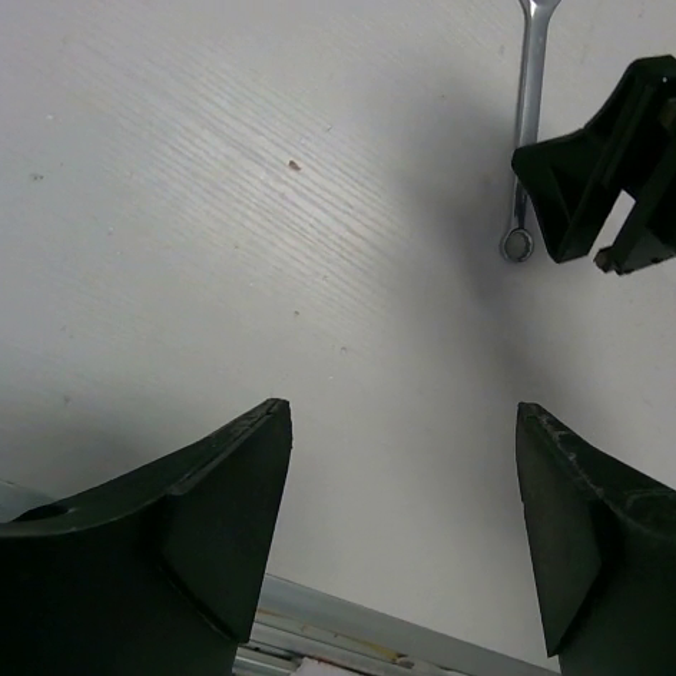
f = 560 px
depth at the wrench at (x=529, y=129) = 358 millimeters
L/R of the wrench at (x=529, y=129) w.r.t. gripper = Right
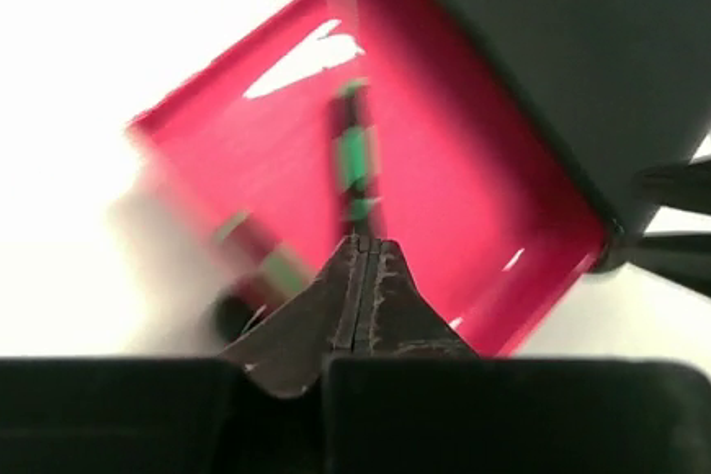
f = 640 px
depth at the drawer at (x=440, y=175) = 296 millimeters
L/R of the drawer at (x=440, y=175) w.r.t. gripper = Right
